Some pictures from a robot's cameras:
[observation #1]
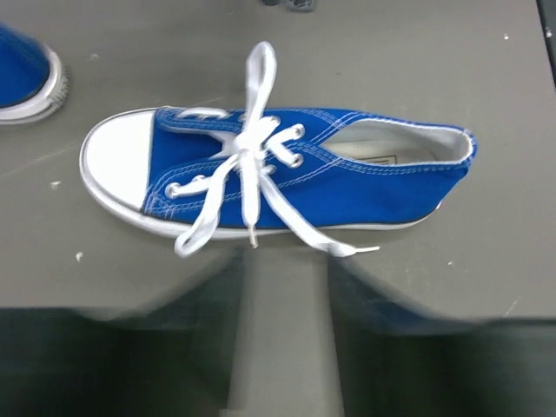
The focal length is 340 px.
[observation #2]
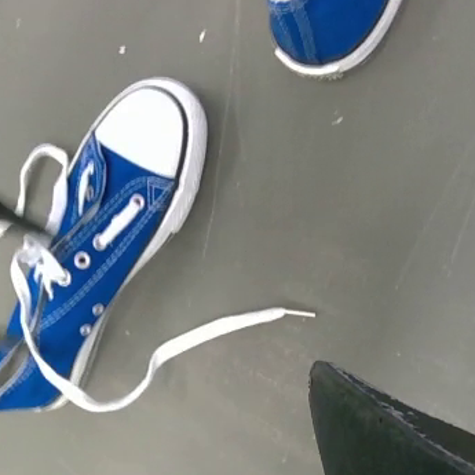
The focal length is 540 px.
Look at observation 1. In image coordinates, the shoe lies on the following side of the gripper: left.
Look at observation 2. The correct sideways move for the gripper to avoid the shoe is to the left.
